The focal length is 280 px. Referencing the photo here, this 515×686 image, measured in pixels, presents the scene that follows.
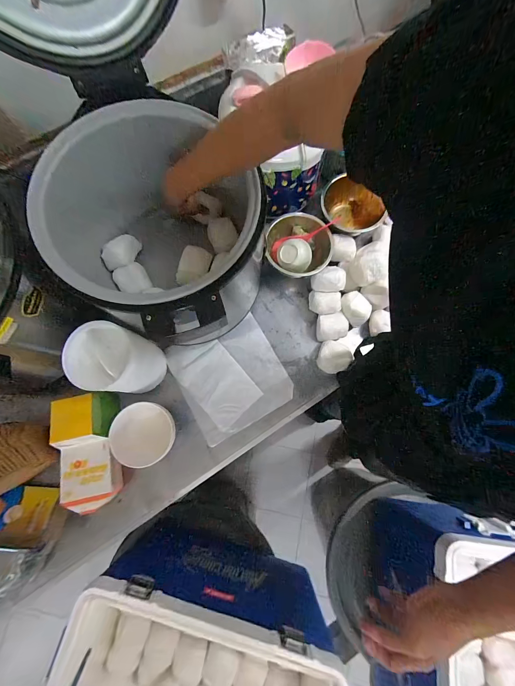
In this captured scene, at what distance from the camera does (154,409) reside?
24.84 inches

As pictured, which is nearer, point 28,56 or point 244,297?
point 28,56

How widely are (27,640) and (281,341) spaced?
2.241 m

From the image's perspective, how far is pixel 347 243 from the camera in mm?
723

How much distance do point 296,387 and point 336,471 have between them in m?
0.951

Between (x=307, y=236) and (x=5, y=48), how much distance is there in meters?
0.601

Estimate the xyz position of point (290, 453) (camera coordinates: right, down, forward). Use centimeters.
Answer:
(16.9, 57.0, 142.8)

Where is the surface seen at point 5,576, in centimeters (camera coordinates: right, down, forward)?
(-50.9, 47.0, 56.0)

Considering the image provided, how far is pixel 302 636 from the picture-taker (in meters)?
0.512

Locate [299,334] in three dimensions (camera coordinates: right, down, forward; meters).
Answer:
(0.109, -0.023, 0.726)

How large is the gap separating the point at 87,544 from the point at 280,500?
950 mm

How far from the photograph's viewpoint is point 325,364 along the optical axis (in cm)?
67.6

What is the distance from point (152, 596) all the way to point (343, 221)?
96.7 centimetres

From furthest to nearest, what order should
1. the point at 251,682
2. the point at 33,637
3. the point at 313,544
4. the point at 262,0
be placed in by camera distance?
the point at 33,637 → the point at 313,544 → the point at 262,0 → the point at 251,682

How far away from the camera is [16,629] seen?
4.923 ft

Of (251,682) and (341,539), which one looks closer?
(251,682)

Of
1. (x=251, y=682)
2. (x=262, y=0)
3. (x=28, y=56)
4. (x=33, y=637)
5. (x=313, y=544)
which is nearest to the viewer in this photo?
(x=28, y=56)

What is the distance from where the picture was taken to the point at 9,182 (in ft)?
1.887

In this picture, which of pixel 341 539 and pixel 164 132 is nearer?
pixel 164 132

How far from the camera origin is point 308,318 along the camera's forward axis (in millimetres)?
737

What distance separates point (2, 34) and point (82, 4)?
0.118 m

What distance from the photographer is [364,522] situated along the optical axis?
0.837 metres

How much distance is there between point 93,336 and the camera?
53.3 cm
